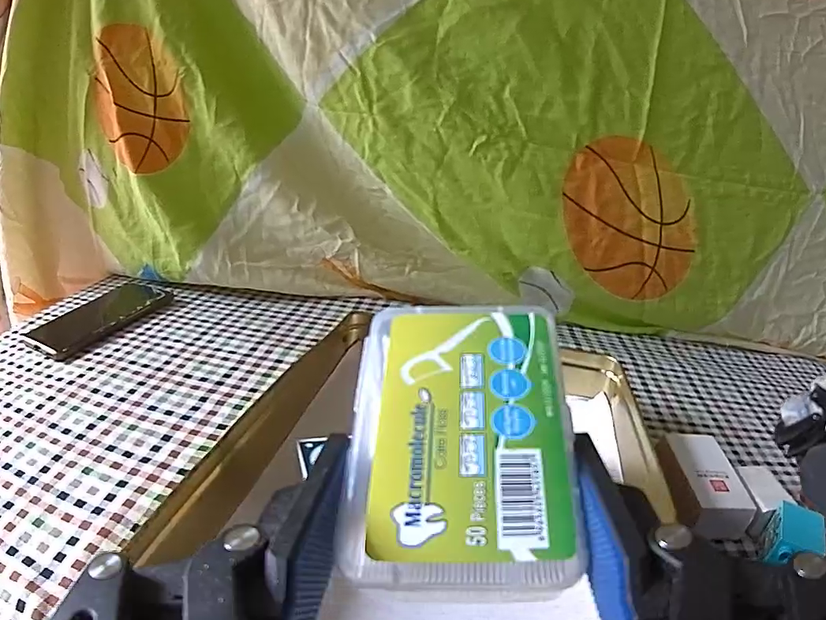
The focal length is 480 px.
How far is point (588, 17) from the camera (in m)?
0.369
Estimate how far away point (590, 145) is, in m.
0.416
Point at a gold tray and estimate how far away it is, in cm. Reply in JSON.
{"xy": [228, 479], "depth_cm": 19.4}
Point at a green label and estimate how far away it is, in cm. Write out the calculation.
Pixel: (469, 464)
Opposite edges: (377, 436), (564, 436)
Apparent size = 564 - 377 = 187 px
True size ≈ 4.2 cm
Depth = focal length × true size / apparent size = 480 × 4.2 / 187 = 10.8 cm
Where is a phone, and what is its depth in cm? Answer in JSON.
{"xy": [66, 336], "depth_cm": 31.6}
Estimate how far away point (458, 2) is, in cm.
36.1
